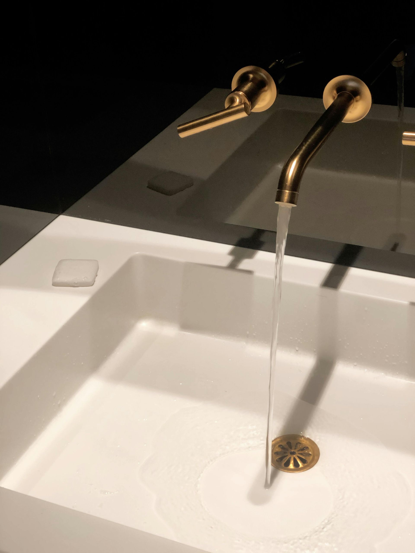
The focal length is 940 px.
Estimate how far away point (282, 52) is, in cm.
105.5
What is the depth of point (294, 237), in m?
1.178
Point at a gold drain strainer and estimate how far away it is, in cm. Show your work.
Pixel: (294, 453)
Edge pixels: (272, 452), (319, 454)
Size in the image = √((319 − 272)² + (454 − 452)²) = 47 px
Actual size ≈ 5.3 cm
Depth = focal length × actual size ÷ size in the image = 940 × 5.3 ÷ 47 = 106.0 cm
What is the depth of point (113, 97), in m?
1.192
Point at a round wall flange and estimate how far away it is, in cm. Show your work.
Pixel: (256, 87)
Edge pixels: (239, 69), (272, 104)
Size in the image = √((272 − 239)² + (104 − 69)²) = 48 px
Actual size ≈ 5.1 cm
Depth = focal length × actual size ÷ size in the image = 940 × 5.1 ÷ 48 = 99.9 cm
